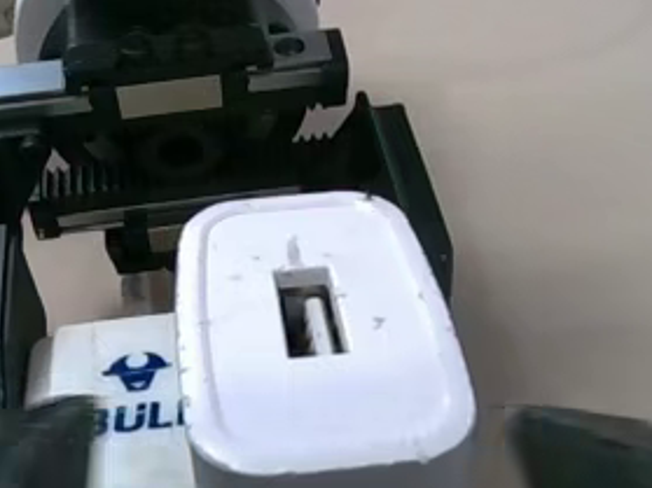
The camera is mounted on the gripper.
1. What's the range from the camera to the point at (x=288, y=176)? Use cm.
17 centimetres
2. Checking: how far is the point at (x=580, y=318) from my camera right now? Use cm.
20 centimetres
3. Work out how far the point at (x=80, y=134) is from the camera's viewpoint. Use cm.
16 centimetres
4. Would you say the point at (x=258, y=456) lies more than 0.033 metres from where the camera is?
yes
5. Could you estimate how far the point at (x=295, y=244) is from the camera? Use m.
0.11 metres
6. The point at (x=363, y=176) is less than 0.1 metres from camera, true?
no
